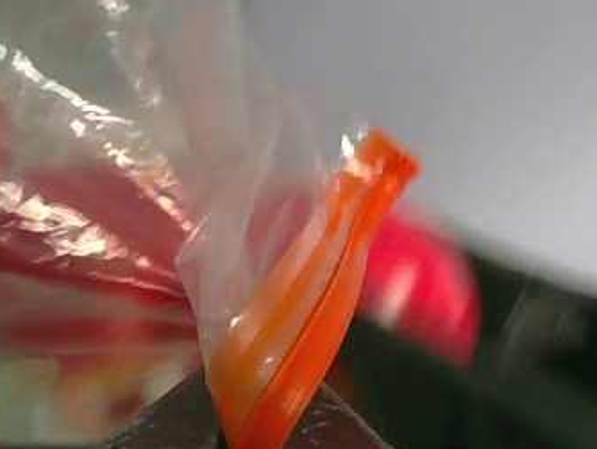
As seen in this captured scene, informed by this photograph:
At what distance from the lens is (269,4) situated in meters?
0.918

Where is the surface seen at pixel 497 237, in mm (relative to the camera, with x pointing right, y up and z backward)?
(219, -14, -770)

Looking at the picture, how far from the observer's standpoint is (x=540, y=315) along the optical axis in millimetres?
221

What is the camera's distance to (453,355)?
0.149 metres

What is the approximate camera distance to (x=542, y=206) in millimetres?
757

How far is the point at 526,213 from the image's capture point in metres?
0.763

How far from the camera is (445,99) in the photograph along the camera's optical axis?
2.666 ft

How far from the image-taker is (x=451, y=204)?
31.25 inches

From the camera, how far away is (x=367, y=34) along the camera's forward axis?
0.860 metres

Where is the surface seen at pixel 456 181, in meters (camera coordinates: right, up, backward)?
(0.179, 0.048, -0.795)

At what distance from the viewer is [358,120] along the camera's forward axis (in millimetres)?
848

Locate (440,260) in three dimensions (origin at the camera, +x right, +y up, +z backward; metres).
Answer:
(0.041, -0.010, -0.204)

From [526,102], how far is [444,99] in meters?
0.092
